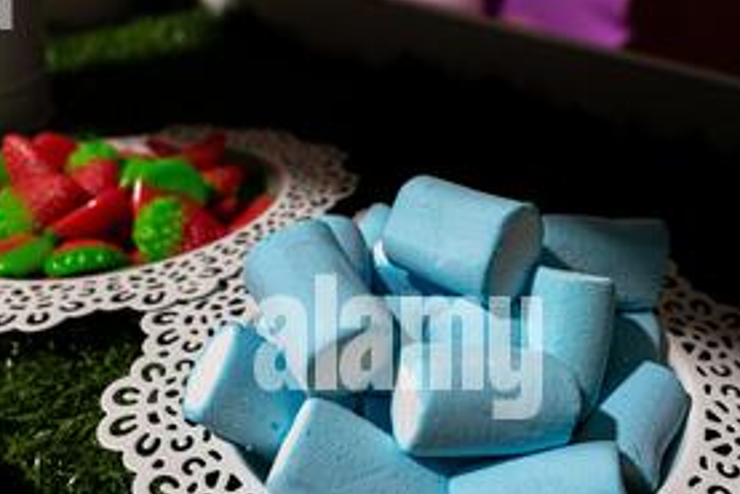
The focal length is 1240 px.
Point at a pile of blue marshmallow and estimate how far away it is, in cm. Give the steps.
Location: (412, 391)
Opposite edges: (199, 364), (685, 391)
Span in the image = sqrt((685 - 199)**2 + (391 - 364)**2) = 487 px
True span ~ 10.8 cm
Distance = focal length * true span / span in the image = 1240 * 10.8 / 487 = 27.5 cm
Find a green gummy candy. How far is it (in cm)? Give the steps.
Location: (169, 177)
Opposite edges: (124, 169), (212, 188)
Span in the image = sqrt((212 - 124)**2 + (188 - 169)**2) = 90 px
True span ~ 3.0 cm
Distance = focal length * true span / span in the image = 1240 * 3.0 / 90 = 41.3 cm
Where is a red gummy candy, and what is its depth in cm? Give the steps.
Location: (97, 217)
Opposite edges: (54, 233), (129, 206)
Span in the image = sqrt((129 - 54)**2 + (233 - 206)**2) = 80 px
True span ~ 2.5 cm
Distance = focal length * true span / span in the image = 1240 * 2.5 / 80 = 38.8 cm
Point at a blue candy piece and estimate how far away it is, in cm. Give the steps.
Location: (482, 401)
Opposite edges: (394, 399), (581, 401)
Span in the image = sqrt((581 - 394)**2 + (401 - 399)**2) = 187 px
True span ~ 4.0 cm
Distance = focal length * true span / span in the image = 1240 * 4.0 / 187 = 26.5 cm
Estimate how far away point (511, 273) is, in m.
0.293
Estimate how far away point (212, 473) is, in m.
0.270
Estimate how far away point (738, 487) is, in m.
0.266
